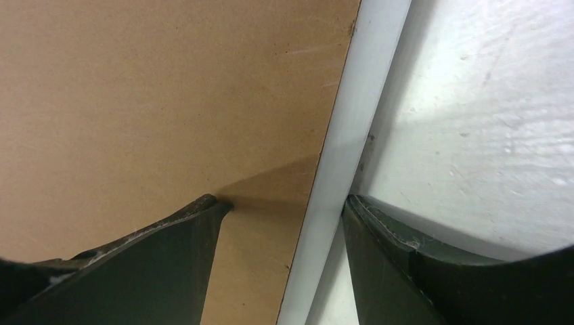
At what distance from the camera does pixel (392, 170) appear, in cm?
12.7
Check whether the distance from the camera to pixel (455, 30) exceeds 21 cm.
no
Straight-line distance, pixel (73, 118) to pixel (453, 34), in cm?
20.4
